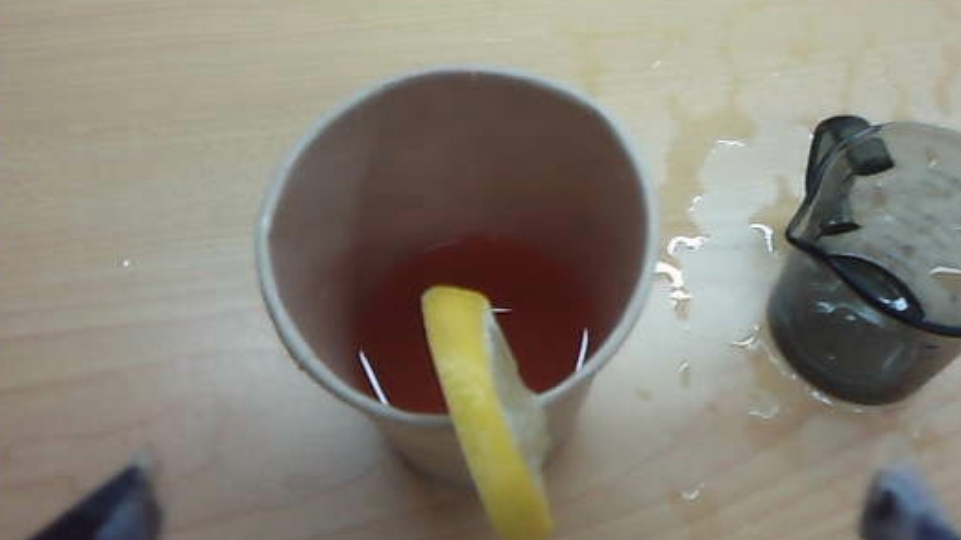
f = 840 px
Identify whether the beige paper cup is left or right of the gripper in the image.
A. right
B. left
B
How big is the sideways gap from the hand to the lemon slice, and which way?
0.5 centimetres to the left.
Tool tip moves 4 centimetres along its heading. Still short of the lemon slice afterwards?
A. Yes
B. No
B
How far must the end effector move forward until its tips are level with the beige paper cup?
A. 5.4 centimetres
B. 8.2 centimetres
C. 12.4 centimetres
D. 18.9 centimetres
B
